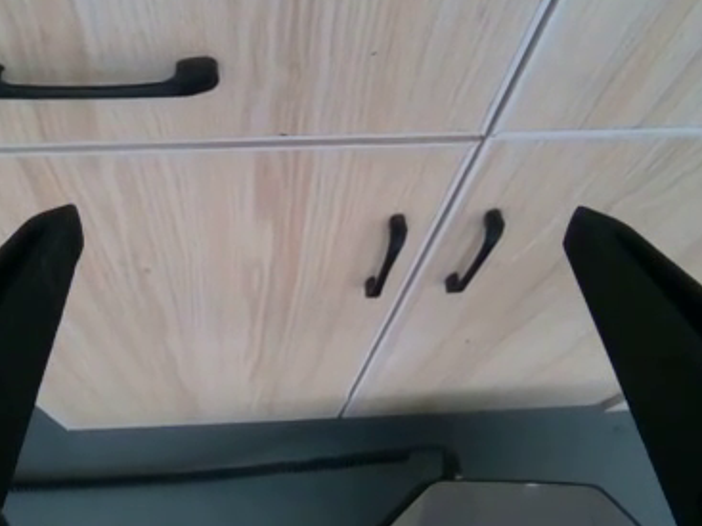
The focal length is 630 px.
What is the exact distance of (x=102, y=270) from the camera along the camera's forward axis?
1.624 ft

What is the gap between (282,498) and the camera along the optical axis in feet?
3.265

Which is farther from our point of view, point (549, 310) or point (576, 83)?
point (549, 310)

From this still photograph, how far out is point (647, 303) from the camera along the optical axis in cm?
10.8

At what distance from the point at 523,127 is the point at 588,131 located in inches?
1.71

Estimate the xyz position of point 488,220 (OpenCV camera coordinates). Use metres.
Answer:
(0.099, -0.031, 0.480)

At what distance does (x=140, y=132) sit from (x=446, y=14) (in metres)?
0.175

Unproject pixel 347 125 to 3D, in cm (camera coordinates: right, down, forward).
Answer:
(-0.2, -7.9, 37.0)

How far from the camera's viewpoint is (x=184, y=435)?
101.0 centimetres

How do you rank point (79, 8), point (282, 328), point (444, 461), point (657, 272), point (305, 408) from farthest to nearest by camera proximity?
1. point (444, 461)
2. point (305, 408)
3. point (282, 328)
4. point (79, 8)
5. point (657, 272)

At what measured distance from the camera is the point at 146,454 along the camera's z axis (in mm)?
987

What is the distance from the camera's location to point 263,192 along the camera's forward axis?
16.64 inches

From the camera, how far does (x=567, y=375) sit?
91.7 cm

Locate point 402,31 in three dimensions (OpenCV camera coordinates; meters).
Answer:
(0.025, -0.112, 0.311)

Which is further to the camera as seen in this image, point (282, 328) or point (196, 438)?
point (196, 438)

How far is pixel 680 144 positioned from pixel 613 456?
0.816 meters

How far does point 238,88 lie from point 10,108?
0.398 ft

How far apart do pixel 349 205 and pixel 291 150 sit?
0.253ft

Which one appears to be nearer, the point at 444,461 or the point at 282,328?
the point at 282,328

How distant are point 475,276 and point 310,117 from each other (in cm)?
27.1

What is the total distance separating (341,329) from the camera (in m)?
0.665

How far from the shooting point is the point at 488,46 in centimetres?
32.9

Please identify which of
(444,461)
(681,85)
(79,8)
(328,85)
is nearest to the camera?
(79,8)
